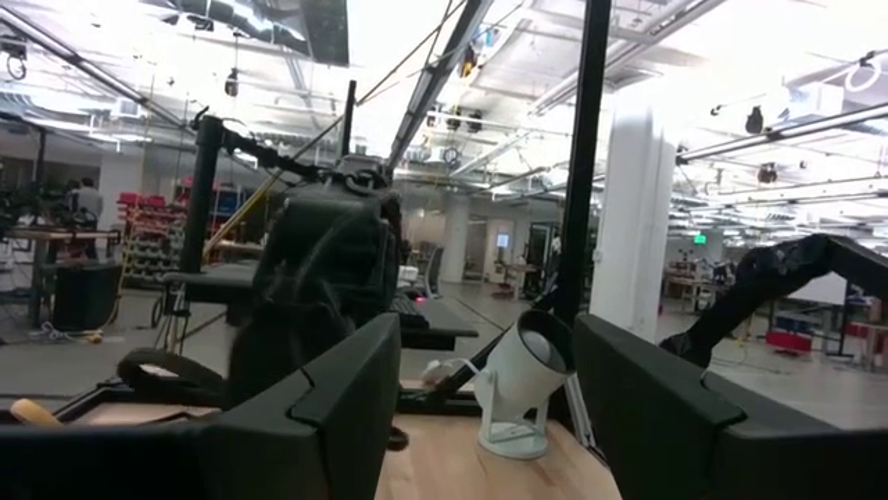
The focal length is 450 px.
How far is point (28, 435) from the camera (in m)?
0.03
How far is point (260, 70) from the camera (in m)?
4.44
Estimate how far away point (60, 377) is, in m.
2.80
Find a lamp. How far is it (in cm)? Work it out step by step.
Pixel: (529, 368)
Endpoints: (497, 453), (545, 312)
Apparent size = sqrt((545 - 497)^2 + (453 - 312)^2) = 149 px
Physical size: about 21.7 cm
Distance = focal length * physical size / apparent size = 450 * 21.7 / 149 = 65.5 cm
